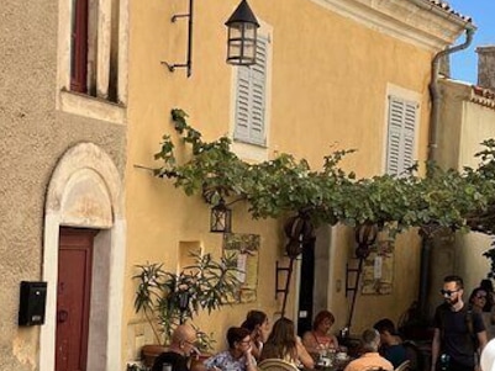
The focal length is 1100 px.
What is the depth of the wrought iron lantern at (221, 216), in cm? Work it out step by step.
Endpoints: (221, 199), (220, 233)
Actual size ~ 35.7 cm
Size in pixels = sqrt((221 - 220)**2 + (233 - 199)**2) = 34 px
Depth = focal length * actual size / size in pixels = 1100 * 35.7 / 34 = 1155.0 cm
